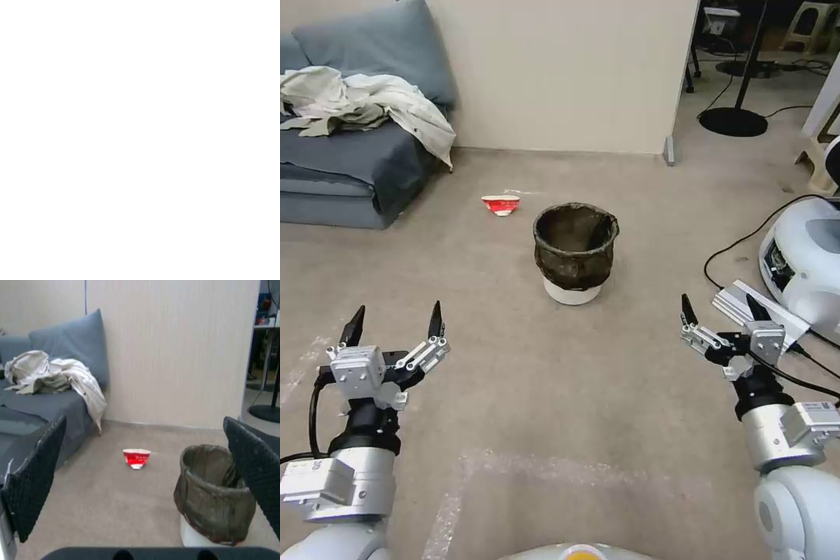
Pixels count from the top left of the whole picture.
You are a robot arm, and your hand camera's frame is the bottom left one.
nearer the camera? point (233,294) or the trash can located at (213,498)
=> trash can located at (213,498)
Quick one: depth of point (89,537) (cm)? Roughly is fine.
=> 70
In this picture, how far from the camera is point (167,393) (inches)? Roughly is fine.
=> 64
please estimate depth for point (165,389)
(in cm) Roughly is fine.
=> 161
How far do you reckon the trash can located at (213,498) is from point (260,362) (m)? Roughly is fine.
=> 3.74
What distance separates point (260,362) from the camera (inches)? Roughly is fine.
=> 142
